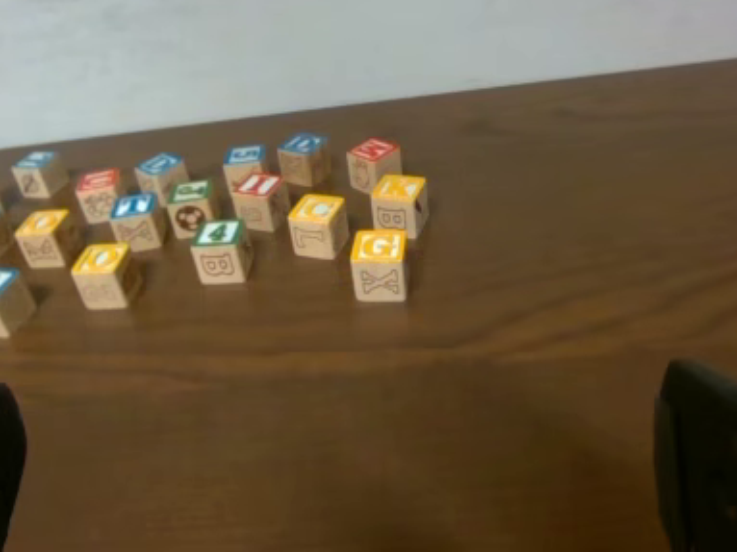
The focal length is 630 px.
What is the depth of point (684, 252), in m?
0.363
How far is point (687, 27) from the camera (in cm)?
56.6
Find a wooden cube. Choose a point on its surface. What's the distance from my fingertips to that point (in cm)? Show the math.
Where the fingertips would meet: pixel (323, 432), depth ≈ 9.5 cm
Wooden cube: pixel (106, 276), depth ≈ 38.1 cm
Ahead = object depth − fingertip depth = 38.1 − 9.5 = 28.6 cm
Right of the fingertips ≈ -13.3 cm
Down from the fingertips ≈ 1.0 cm
Distance = √(ahead² + right² + down²) = √(28.6² + (-13.3)² + 1.0²) = 31.6 cm
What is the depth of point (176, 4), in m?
0.570
